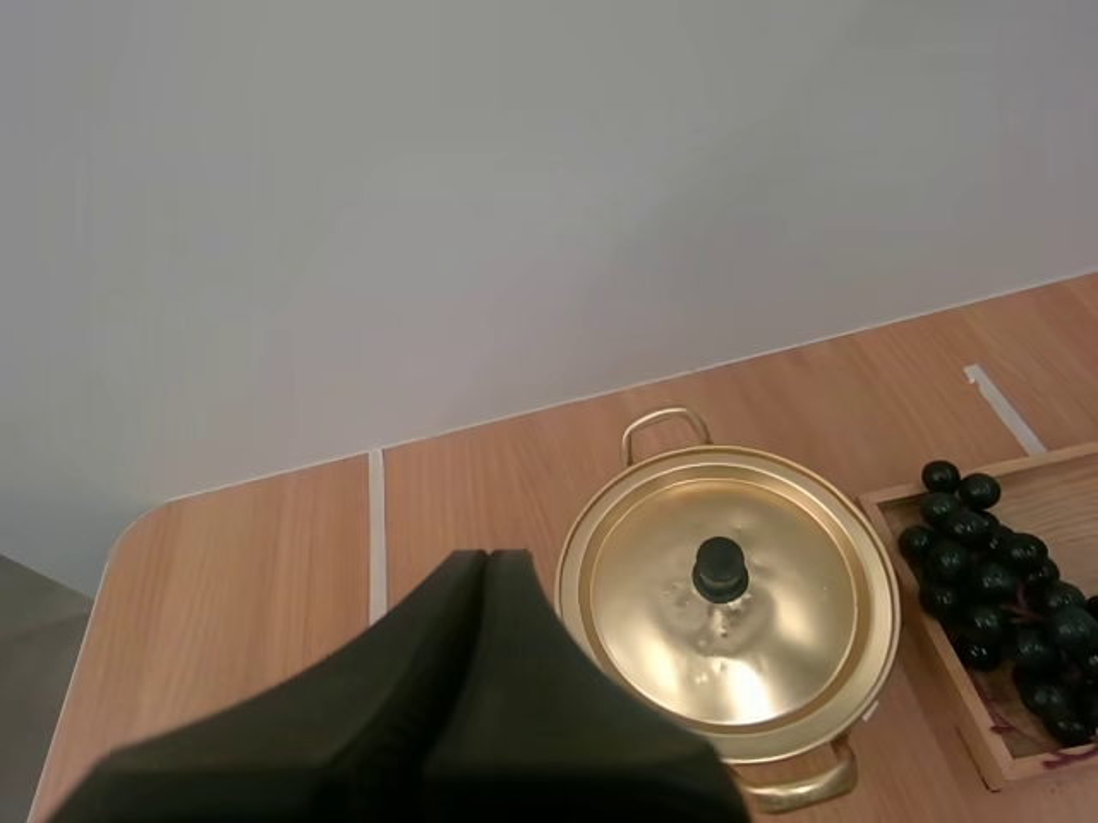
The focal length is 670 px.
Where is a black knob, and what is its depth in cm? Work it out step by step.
Position in the image: (717, 564)
Edge pixels: (693, 570), (747, 570)
Span in the image = 747 - 693 = 54 px
Real span ≈ 2.6 cm
Depth = focal length × real span / span in the image = 670 × 2.6 / 54 = 32.3 cm
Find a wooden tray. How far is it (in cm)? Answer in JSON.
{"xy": [1050, 489], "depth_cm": 40.7}
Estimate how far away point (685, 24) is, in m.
0.32
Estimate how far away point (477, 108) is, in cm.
33.9
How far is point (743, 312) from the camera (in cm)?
48.7
